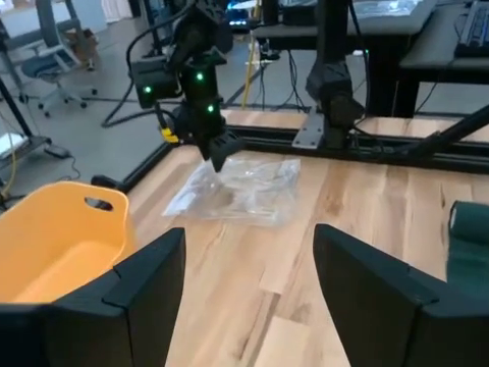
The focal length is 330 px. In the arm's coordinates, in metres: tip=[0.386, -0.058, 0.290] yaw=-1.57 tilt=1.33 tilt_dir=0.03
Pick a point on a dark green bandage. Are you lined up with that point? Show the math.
Dark green bandage: at (476, 223)
Where the gripper would land, going straight down: below the image
Offset right in the image ≈ 0.287 m
Offset up in the image ≈ 0.242 m
Image right, in the arm's axes = (cos(yaw), sin(yaw)) = (cos(-1.57), sin(-1.57)) = (0.001, -1.000)
Image up, in the arm's axes = (-sin(yaw), cos(yaw)) = (1.000, 0.001)
Move = offset right × image right + offset up × image up = 0.287 × (0.001, -1.000) + 0.242 × (1.000, 0.001) = (0.242, -0.287) m
Target = tip + move = (0.386, -0.058) + (0.242, -0.287) = (0.628, -0.345) m
Distance to move = √(0.242² + (-0.287)²) = 0.375 m
Lined up (within 0.02 m)? 0.375 ≥ 0.02, so no
